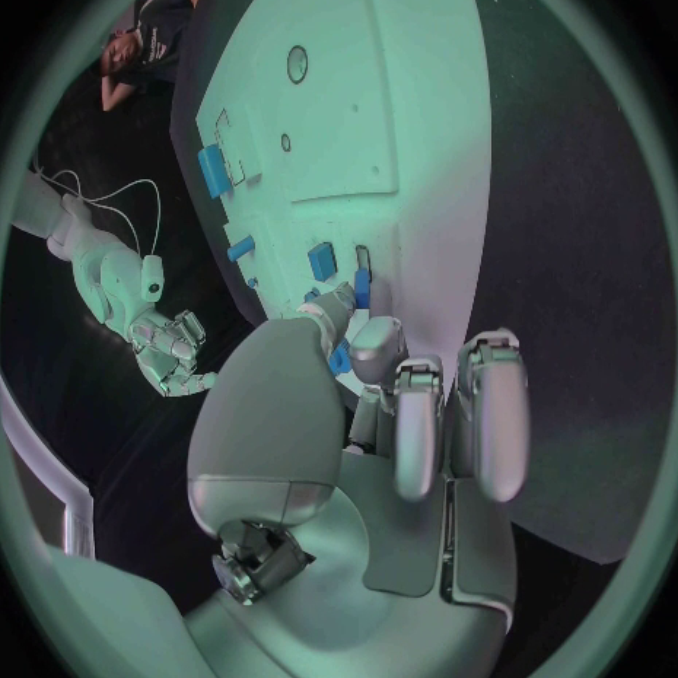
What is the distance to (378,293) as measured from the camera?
0.153 m

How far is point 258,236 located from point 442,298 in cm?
22.7

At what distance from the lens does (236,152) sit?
0.505ft

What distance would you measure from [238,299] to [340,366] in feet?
1.658

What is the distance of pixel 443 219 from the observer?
0.311 feet

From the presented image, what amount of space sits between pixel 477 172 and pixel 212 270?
1.145 m

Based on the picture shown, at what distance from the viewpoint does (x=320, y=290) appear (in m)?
0.220

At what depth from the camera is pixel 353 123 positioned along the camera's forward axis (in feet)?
0.293

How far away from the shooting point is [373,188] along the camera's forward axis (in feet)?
0.349

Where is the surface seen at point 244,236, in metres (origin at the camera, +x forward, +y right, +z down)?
(0.268, -0.144, -0.124)

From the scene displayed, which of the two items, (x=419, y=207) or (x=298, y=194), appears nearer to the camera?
(x=419, y=207)

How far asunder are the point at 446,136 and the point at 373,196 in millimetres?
55

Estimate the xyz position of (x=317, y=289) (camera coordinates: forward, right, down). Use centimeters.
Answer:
(22.3, -2.5, -4.5)

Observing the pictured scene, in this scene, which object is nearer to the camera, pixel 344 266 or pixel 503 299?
pixel 503 299

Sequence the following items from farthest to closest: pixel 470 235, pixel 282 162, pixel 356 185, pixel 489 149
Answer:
pixel 282 162 → pixel 356 185 → pixel 470 235 → pixel 489 149

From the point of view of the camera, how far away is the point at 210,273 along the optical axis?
0.912 m

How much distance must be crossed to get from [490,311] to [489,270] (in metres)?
0.023

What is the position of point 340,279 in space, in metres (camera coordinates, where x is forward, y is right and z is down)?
(0.175, 0.001, -0.043)

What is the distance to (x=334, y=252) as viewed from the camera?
160mm

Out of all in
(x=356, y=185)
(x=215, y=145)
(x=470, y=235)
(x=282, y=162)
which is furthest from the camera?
(x=215, y=145)

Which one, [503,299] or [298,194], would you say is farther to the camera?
[298,194]

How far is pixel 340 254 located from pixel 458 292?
0.304 feet

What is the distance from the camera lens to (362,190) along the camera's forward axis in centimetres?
11.1
